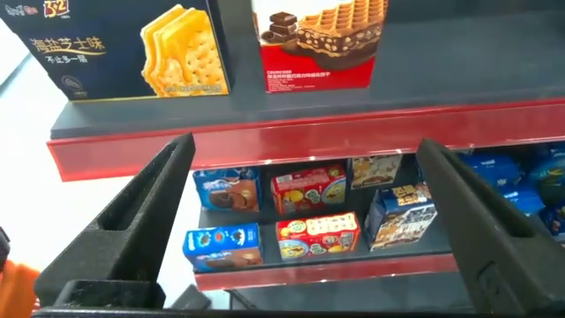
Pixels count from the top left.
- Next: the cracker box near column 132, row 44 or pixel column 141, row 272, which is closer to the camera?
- Pixel column 141, row 272 is the nearer one.
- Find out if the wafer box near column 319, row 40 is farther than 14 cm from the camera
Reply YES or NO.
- YES.
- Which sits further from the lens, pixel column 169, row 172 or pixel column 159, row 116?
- Probably pixel column 159, row 116.
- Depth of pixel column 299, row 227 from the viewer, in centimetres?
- I'd estimate 52.6 cm.
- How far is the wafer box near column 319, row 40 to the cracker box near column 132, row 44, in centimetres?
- About 14.8 cm, straight-line.
